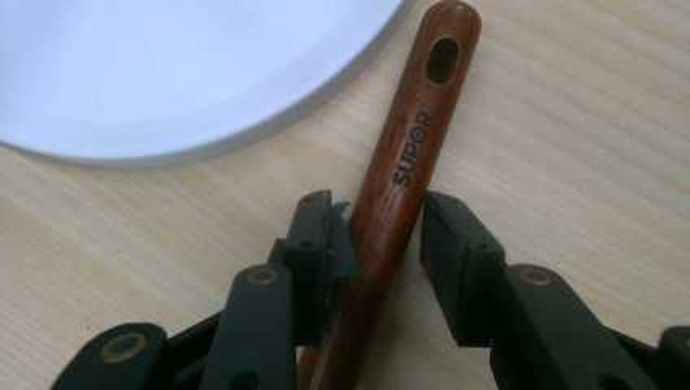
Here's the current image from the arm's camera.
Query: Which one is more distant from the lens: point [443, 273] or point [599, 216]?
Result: point [599, 216]
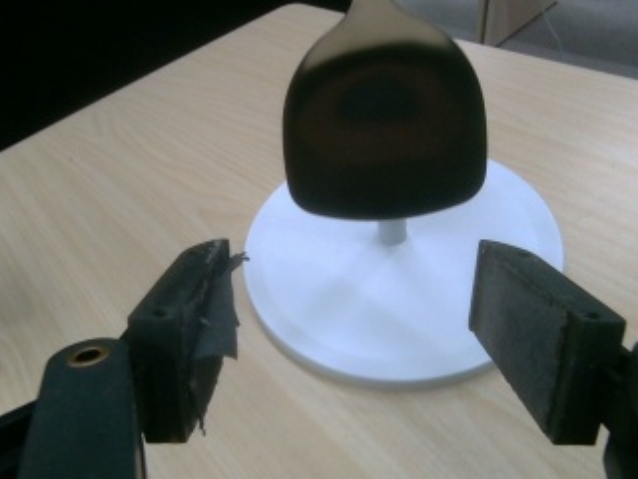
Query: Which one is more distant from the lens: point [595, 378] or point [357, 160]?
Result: point [357, 160]
